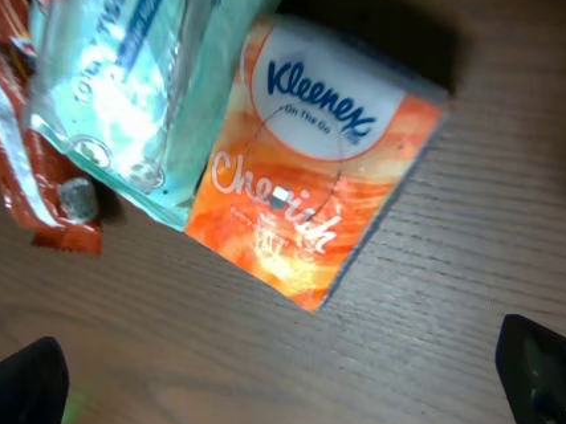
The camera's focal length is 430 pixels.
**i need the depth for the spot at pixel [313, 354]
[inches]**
7.2 in

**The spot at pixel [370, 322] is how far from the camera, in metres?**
0.164 m

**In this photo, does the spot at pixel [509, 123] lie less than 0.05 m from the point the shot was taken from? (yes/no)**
no

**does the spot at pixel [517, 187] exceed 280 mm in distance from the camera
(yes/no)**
no

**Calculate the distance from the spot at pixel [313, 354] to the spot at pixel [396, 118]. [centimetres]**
11.8 cm

